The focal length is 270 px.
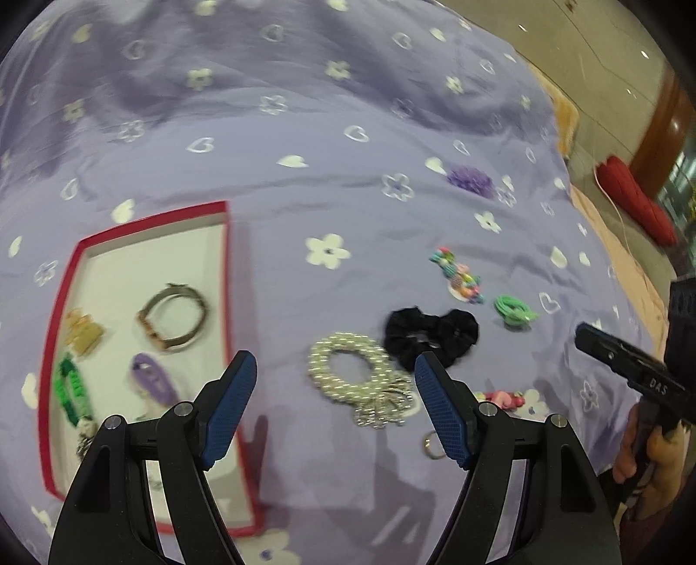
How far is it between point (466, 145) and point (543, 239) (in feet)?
0.892

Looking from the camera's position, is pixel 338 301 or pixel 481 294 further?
pixel 481 294

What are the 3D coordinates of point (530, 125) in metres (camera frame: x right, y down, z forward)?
(0.522, -0.430, 0.477)

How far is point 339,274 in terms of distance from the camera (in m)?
0.252

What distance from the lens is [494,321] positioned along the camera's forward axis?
24.3 cm

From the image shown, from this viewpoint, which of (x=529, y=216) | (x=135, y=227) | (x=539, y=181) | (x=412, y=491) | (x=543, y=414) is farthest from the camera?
(x=539, y=181)

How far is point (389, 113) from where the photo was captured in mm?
430

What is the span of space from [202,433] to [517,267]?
373 millimetres

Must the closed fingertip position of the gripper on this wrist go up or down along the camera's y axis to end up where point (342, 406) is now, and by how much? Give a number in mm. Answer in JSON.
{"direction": "down", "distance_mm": 52}

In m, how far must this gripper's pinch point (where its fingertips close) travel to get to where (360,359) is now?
0.081

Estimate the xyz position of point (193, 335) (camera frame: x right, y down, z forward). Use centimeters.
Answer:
(-11.4, 4.0, 19.2)

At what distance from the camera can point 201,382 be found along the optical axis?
17.5 centimetres

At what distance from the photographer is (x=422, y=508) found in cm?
13.5

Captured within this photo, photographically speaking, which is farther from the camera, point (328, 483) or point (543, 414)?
point (543, 414)

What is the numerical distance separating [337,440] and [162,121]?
1.609 feet

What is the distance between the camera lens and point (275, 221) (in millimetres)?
279

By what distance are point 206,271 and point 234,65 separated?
372 millimetres

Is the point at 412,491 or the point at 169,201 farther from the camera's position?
the point at 169,201

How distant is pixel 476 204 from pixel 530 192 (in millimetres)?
338

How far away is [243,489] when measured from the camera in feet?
0.441

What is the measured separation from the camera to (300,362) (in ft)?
0.652

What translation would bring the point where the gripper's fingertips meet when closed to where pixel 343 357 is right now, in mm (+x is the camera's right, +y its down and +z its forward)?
(7, 20, 75)

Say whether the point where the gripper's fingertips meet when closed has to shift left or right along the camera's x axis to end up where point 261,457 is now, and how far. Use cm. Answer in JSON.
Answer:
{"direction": "left", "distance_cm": 5.0}

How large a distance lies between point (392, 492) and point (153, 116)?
559mm

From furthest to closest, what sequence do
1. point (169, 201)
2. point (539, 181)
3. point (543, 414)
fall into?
1. point (539, 181)
2. point (169, 201)
3. point (543, 414)

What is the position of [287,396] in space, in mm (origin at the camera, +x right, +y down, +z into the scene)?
(-35, 79, 180)

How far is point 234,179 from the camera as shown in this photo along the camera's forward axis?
0.986ft
